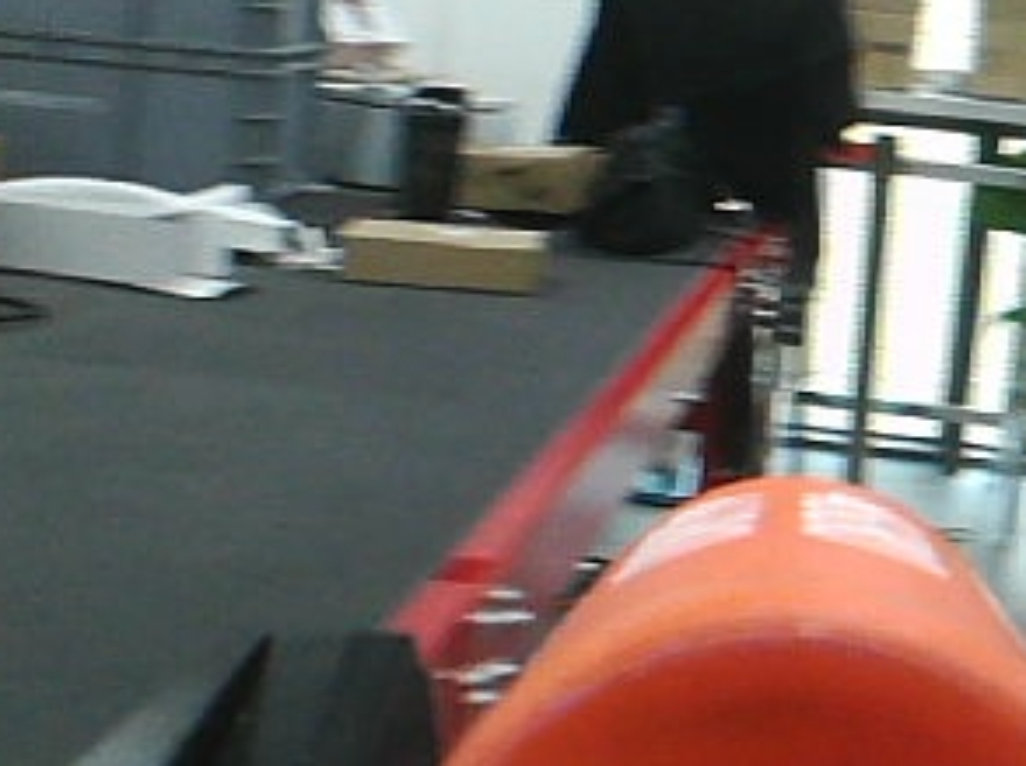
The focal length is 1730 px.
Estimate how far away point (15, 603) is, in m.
0.87
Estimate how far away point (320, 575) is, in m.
0.93
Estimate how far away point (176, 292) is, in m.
1.82
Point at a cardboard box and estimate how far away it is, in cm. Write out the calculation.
Position in the image: (397, 253)
Edge pixels: (343, 247), (546, 263)
Span in the image = sqrt((546 - 343)^2 + (263 - 247)^2) = 204 px
Real span: about 24.4 cm
Distance = focal length * real span / span in the image = 1730 * 24.4 / 204 = 206.9 cm
